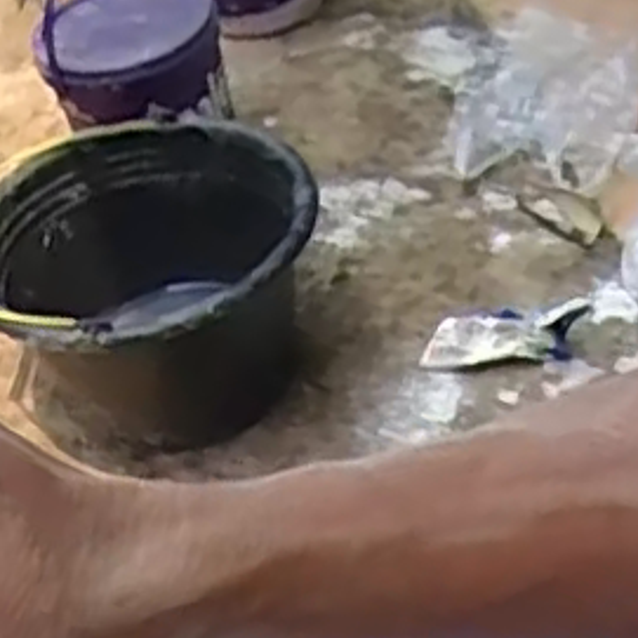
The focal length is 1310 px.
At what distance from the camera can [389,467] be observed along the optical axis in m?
0.280

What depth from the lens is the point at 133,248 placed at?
4.231ft

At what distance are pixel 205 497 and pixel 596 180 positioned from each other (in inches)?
44.09

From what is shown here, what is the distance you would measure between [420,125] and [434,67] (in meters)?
0.134

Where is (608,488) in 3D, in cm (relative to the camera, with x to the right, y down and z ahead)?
(6.4, 3.8, 28.6)

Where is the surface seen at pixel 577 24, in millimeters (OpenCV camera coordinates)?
(314, -357, 1580)

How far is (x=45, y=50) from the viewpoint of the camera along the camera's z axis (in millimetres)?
1344

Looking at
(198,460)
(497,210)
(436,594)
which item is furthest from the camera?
(497,210)

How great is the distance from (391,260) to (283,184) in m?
0.168

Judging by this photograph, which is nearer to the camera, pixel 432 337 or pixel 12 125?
pixel 432 337

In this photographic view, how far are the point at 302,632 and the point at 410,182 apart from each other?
45.89 inches

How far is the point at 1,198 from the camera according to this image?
116.5 cm

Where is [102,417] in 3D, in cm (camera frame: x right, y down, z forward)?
(-19.0, 8.8, 117.3)

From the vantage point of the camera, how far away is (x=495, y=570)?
0.930ft

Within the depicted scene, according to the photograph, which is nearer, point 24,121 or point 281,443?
point 281,443

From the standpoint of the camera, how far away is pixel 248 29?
1.659 metres

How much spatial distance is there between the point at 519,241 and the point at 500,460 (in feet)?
3.366

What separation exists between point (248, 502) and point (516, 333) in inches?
36.03

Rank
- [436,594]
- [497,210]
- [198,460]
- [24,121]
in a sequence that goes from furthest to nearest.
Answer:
[24,121] → [497,210] → [198,460] → [436,594]

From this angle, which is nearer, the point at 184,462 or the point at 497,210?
the point at 184,462

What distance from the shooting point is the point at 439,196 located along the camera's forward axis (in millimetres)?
1387

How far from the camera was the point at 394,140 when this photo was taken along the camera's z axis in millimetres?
1462

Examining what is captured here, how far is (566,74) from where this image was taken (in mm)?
1478
